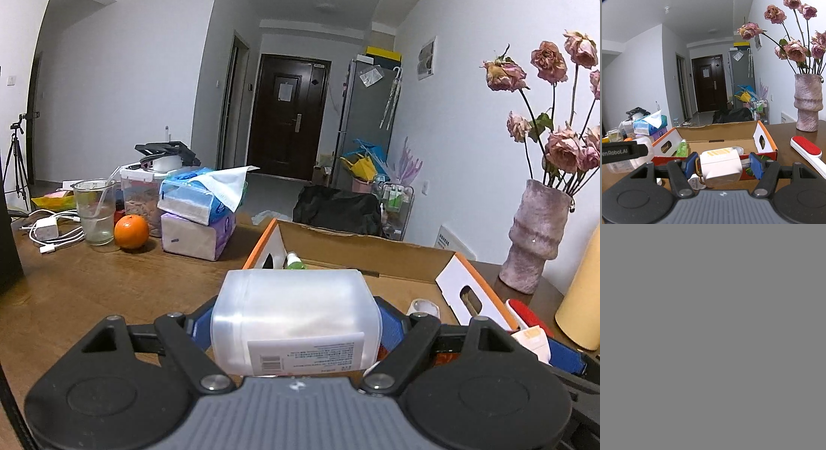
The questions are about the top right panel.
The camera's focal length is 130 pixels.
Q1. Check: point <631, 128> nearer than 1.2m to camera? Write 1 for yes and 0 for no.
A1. 1

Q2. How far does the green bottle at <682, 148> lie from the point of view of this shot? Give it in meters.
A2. 0.403m

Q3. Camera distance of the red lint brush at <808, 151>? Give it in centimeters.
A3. 25.8cm

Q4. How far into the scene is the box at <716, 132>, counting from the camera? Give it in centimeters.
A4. 47.8cm

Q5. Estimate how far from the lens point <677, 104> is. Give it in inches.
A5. 130.4in

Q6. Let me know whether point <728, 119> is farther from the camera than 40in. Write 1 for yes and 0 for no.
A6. 1

